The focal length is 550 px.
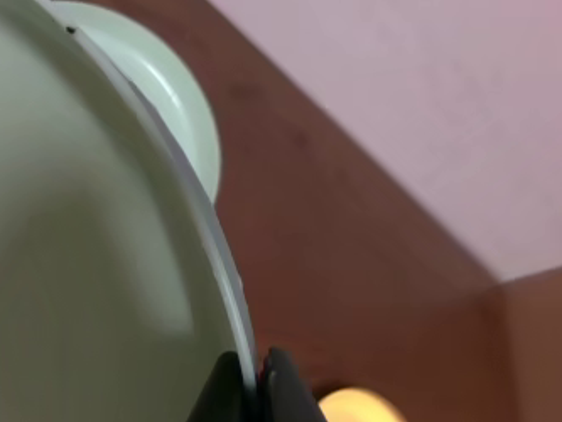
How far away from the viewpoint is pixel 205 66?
1.734 ft

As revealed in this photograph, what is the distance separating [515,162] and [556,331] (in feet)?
0.792

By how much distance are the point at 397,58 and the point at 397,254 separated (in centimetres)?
22.9

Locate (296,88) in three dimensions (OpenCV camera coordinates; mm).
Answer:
(17, -144, 644)

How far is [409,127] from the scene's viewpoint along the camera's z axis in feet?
2.203

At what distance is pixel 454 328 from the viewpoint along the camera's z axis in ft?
2.319

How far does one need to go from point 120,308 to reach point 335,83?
1.814 ft

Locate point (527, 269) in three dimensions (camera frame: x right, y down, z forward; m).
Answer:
(0.358, 0.084, 0.828)

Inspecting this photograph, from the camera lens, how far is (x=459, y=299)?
0.746m

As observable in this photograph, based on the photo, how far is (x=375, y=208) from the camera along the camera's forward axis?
67.6 cm

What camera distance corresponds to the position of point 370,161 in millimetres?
714

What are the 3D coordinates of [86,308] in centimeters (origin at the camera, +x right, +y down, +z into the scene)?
(-4.2, 2.1, 11.7)

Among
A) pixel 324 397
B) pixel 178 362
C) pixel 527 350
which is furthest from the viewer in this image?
pixel 527 350

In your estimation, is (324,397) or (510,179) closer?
(324,397)

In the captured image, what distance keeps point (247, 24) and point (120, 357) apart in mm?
527

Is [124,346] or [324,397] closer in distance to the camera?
[124,346]

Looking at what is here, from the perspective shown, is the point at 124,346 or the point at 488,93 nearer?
the point at 124,346

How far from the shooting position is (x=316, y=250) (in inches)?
21.71

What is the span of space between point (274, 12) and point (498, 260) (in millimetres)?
500

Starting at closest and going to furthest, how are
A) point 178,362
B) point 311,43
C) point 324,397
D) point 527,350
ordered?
point 178,362 < point 324,397 < point 311,43 < point 527,350

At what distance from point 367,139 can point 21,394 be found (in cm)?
60.8

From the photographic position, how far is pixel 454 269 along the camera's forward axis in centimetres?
77.6

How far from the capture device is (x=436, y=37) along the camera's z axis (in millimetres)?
576
